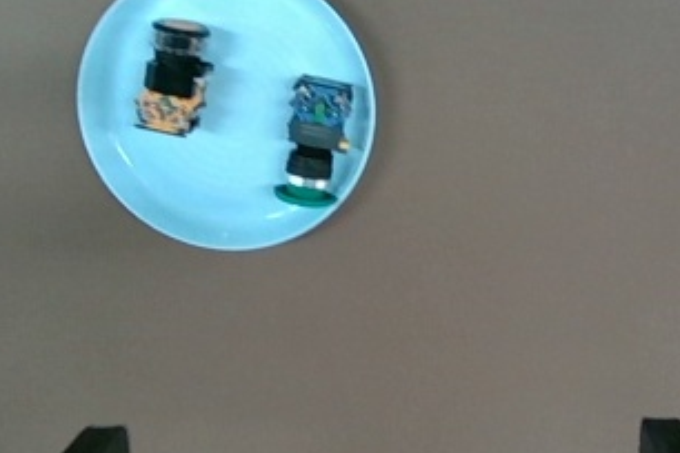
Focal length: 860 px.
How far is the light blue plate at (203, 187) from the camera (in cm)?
55.0
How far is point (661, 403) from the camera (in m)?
0.593
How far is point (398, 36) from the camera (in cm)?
54.4
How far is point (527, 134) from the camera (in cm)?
55.6
